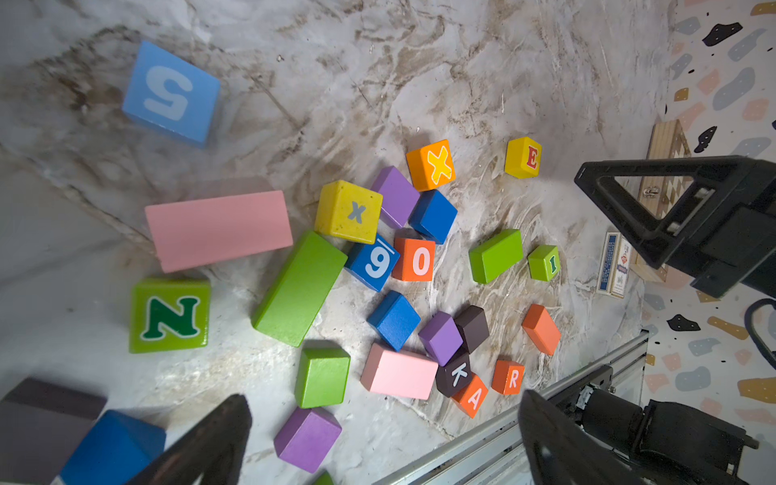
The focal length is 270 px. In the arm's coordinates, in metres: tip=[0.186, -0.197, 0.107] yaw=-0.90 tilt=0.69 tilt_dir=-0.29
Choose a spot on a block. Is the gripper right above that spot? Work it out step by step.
Block: at (171, 96)
Spot straight below the gripper: (307, 328)
Gap right in the image ≈ -0.058 m
Gap up in the image ≈ 0.112 m
Image right, in the arm's axes = (cos(yaw), sin(yaw)) = (cos(-0.90), sin(-0.90)) = (0.622, -0.783)
Image up, in the arm's axes = (-sin(yaw), cos(yaw)) = (0.783, 0.622)
Move = gap right × image right + gap up × image up = -0.058 × (0.622, -0.783) + 0.112 × (0.783, 0.622) = (0.052, 0.115) m
Target = tip + move = (0.186, -0.197) + (0.052, 0.115) = (0.238, -0.082) m
Length of the move = √(0.052² + 0.115²) = 0.126 m
Lined up (within 0.02 m)? 0.126 ≥ 0.02, so no
